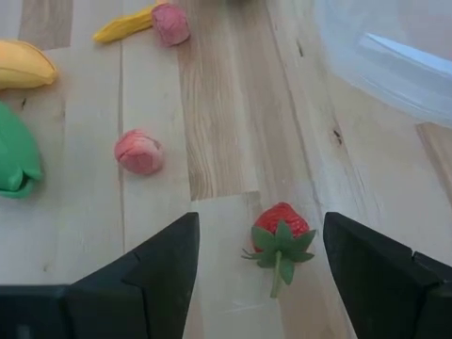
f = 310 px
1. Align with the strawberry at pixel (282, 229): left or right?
From what I can see, right.
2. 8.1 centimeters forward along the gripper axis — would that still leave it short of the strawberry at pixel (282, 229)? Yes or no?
No
